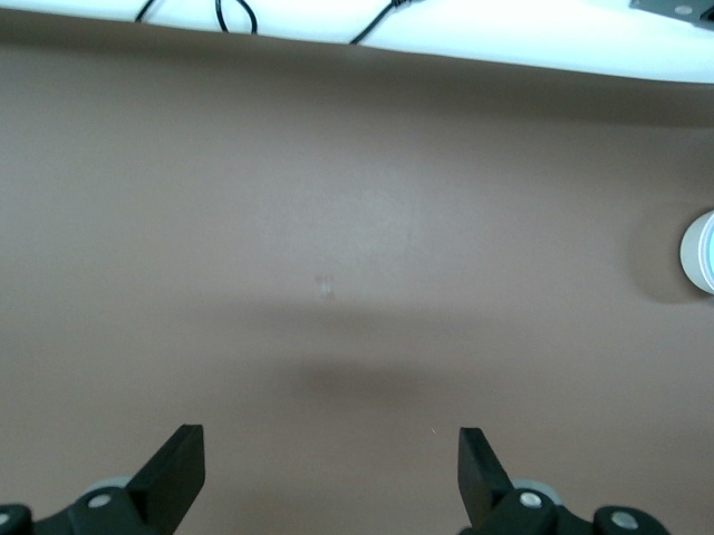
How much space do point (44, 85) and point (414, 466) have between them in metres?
0.628

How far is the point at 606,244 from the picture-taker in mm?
500

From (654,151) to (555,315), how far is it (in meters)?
0.221

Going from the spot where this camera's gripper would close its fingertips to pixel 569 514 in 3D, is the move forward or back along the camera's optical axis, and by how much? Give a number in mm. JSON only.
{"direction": "back", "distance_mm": 58}

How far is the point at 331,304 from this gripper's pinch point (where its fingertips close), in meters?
0.348

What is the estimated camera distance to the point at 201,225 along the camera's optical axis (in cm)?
50.8

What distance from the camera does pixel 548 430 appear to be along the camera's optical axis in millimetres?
514

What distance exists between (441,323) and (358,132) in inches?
9.59

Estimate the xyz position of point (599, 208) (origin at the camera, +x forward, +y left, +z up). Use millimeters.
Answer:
(498, -277, 74)

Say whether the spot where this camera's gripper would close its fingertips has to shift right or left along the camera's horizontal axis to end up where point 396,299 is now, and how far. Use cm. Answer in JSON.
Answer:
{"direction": "right", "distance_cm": 5.3}

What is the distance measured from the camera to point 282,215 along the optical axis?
50.6 cm

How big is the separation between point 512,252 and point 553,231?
54 mm

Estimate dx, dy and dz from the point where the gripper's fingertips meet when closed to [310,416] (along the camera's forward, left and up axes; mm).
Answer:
(353, 49, -110)

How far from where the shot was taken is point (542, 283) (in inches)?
19.83

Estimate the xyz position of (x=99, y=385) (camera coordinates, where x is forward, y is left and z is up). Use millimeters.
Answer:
(518, 315, -136)

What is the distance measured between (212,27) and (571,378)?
592mm

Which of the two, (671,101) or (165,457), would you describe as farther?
(671,101)

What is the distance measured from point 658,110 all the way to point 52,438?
814 millimetres

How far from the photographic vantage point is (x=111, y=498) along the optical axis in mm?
104

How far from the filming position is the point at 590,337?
506mm

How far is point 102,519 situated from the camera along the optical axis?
0.097 meters

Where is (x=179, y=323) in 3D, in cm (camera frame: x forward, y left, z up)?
(51.4, 21.6, -6.1)

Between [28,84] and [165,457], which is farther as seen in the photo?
[28,84]

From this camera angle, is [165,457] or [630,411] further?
[630,411]

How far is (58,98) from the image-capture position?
503 mm
